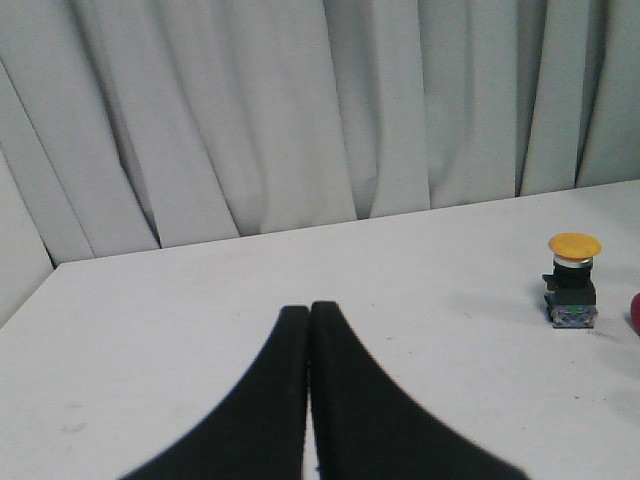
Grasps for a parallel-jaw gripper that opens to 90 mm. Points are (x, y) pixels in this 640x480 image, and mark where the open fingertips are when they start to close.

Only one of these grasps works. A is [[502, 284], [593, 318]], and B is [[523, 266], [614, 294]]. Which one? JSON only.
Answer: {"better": "B", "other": "misses"}

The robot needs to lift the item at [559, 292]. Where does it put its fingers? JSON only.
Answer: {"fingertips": [[532, 270], [612, 279]]}

